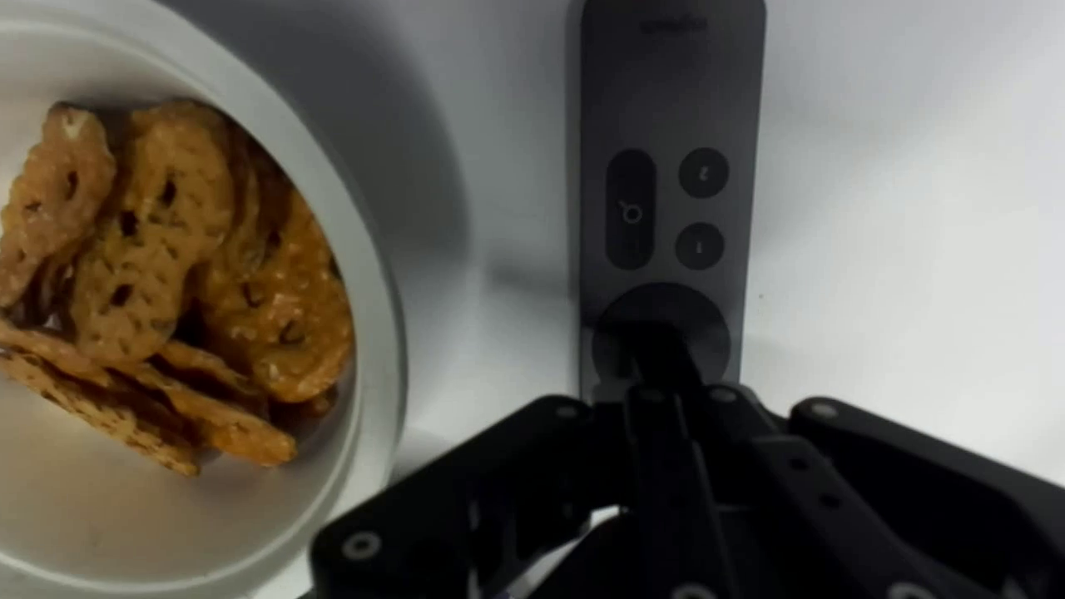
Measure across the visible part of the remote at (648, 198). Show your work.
Physical size ≈ 4.8 cm
Edges: (576, 195), (752, 203)
Apparent size = sqrt((752 - 576)^2 + (203 - 195)^2) = 176 px
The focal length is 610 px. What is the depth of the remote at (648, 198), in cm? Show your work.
Depth = focal length * physical size / apparent size = 610 * 4.8 / 176 = 16.6 cm
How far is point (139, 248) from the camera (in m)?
0.142
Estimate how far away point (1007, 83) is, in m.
0.159
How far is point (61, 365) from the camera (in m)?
0.152
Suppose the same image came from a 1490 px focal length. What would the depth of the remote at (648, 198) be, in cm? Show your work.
Depth = focal length * physical size / apparent size = 1490 * 4.8 / 176 = 40.6 cm
